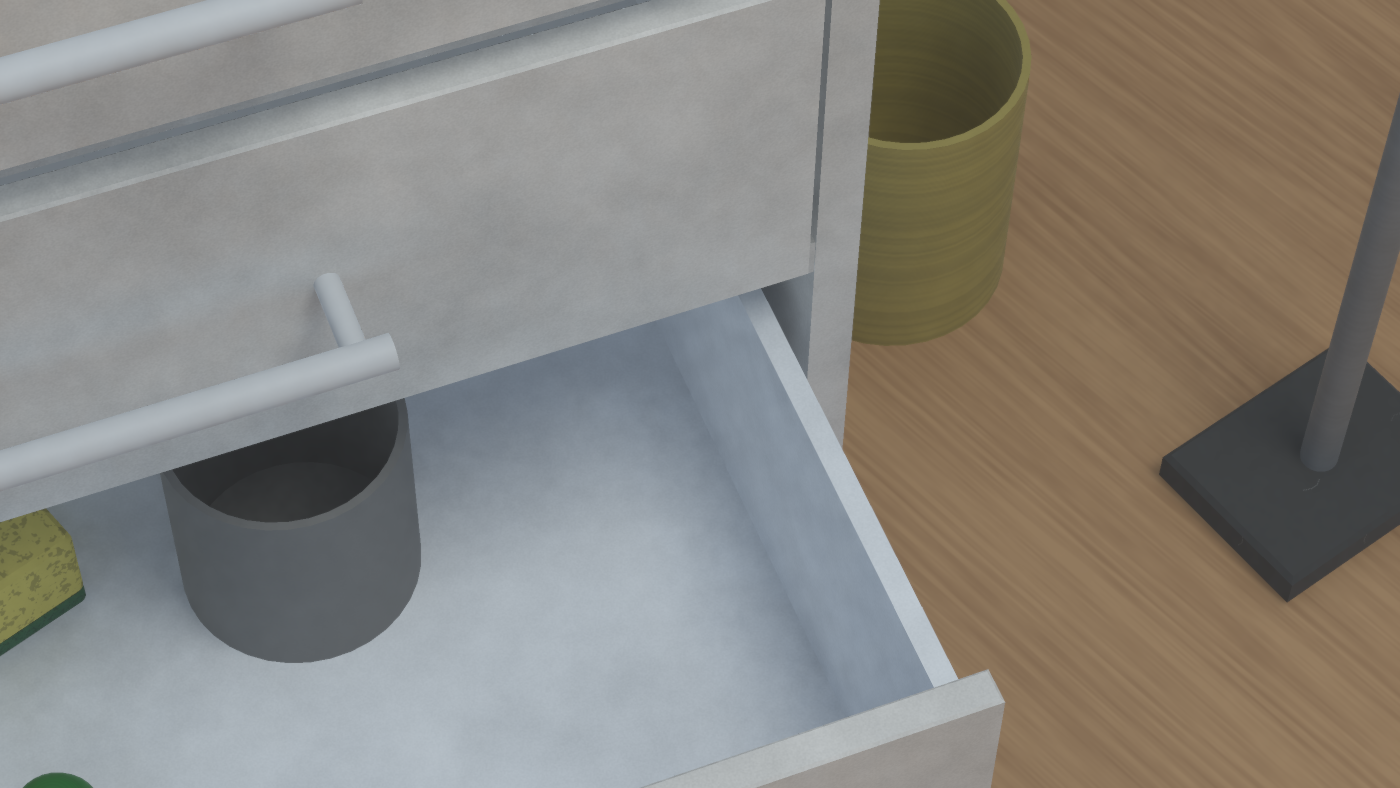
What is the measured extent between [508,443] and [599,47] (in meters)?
0.29

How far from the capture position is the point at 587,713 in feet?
3.73

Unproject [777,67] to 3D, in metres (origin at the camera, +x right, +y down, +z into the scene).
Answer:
(0.022, -0.093, 0.967)

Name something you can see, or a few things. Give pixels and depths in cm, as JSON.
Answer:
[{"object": "mug", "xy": [304, 563], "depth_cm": 109.8}]

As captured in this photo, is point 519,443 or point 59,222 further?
point 519,443

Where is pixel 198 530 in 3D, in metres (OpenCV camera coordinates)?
(-0.162, 0.044, 1.096)

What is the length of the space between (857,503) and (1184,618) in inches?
7.02

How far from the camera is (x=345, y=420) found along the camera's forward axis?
3.817 ft

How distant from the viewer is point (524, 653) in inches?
45.30

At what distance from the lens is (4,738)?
1.13 meters

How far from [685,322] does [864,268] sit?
7.2cm

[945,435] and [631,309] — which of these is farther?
[945,435]

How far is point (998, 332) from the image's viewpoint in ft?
4.11

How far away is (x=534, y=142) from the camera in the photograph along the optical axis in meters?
0.95

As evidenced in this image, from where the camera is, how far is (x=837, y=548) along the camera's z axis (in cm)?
108.1

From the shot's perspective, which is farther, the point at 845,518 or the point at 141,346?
the point at 845,518

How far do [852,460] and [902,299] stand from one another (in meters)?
0.06

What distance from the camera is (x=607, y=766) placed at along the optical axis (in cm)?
112.6
